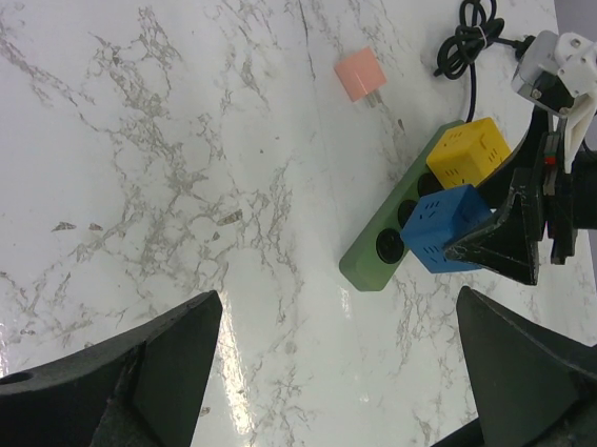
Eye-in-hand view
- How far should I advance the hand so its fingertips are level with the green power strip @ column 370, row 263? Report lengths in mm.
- Around 174 mm to go.
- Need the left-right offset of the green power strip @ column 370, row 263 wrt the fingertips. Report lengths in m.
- 0.030 m right, approximately.
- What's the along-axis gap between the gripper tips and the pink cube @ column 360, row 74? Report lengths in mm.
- Still 332 mm.
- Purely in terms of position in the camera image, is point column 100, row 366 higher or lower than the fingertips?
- Point column 100, row 366 is lower in the camera image.
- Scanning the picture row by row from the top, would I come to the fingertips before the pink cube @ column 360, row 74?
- No.
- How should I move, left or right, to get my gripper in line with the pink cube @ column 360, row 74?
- The pink cube @ column 360, row 74? right.
